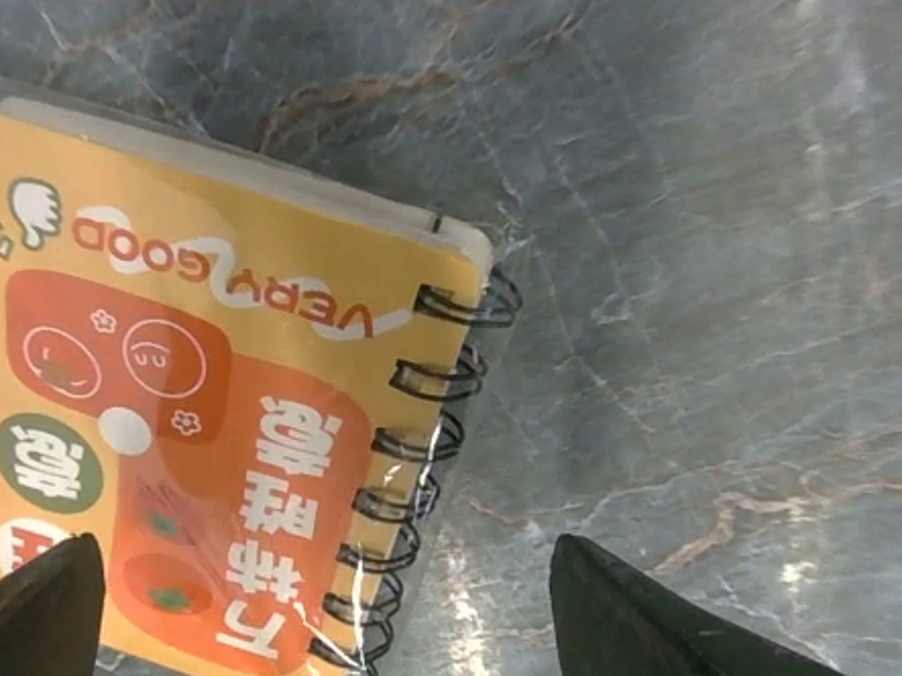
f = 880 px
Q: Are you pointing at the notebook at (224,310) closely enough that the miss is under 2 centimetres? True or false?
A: false
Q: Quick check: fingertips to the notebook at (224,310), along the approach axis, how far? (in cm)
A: about 2.2 centimetres
